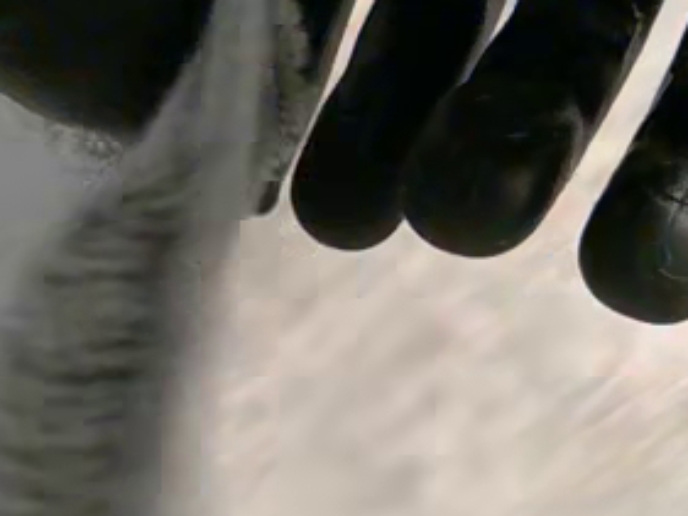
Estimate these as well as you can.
Operator: How far back from the lens is the point at x=503, y=414 (millimeters)?
Robot: 584
Operator: How far back from the lens is the point at x=657, y=424 (millimeters)?
Robot: 568
Operator: How far back from the lens is the point at x=248, y=416 (millimeters)?
Robot: 608
Operator: How far back from the lens is the point at x=356, y=306 (millimeters)?
Robot: 615
Operator: How far back from the lens is the point at x=586, y=331 (millimeters)?
Robot: 588
Operator: How far back from the lens is the point at x=336, y=507 (millimeters)?
Robot: 585
